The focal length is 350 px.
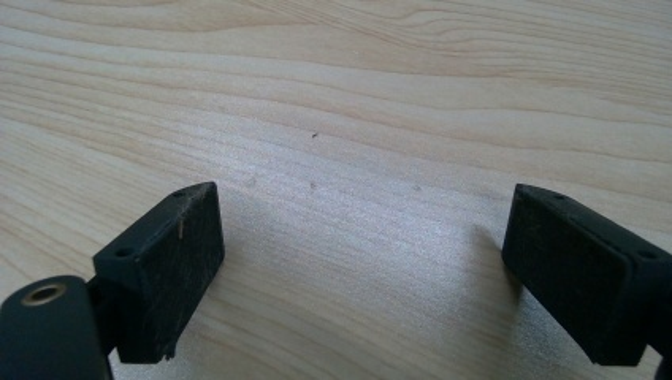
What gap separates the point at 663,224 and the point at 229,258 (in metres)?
0.133

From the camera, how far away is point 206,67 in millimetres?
134

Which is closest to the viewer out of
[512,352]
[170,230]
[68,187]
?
[170,230]

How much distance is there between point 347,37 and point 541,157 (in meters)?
0.087

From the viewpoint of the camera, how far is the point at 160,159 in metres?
0.115

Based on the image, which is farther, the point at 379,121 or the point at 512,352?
the point at 379,121

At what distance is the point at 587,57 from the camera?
0.453 ft

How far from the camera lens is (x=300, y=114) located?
0.406ft

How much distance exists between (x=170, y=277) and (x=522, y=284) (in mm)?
91

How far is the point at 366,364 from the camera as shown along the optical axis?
88 millimetres

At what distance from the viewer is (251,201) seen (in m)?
0.108

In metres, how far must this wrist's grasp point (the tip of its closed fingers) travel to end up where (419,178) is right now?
0.021

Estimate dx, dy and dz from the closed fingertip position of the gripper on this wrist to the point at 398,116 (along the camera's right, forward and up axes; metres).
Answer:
(0.014, 0.011, 0.033)

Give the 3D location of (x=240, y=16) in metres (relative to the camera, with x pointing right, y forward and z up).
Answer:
(-0.041, 0.148, 0.075)

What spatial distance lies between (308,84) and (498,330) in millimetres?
102

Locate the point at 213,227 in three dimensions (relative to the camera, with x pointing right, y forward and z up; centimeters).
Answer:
(-2.9, 8.3, -0.9)

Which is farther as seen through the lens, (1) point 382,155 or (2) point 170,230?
(1) point 382,155

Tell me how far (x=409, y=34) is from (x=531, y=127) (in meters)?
0.062

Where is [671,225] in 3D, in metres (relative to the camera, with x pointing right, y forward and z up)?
(0.103, 0.106, -0.011)

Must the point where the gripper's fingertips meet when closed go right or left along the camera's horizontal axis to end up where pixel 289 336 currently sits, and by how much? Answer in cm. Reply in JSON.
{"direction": "left", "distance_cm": 2.1}

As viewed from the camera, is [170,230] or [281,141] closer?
[170,230]

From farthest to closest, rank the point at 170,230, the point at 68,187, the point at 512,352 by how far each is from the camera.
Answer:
the point at 68,187, the point at 512,352, the point at 170,230

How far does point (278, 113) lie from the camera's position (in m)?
0.124

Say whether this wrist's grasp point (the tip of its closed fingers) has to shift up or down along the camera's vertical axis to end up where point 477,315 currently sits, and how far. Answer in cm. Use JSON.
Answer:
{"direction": "down", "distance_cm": 2.8}

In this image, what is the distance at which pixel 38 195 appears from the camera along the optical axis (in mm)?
108

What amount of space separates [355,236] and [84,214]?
84 mm

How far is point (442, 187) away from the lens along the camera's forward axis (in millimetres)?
111
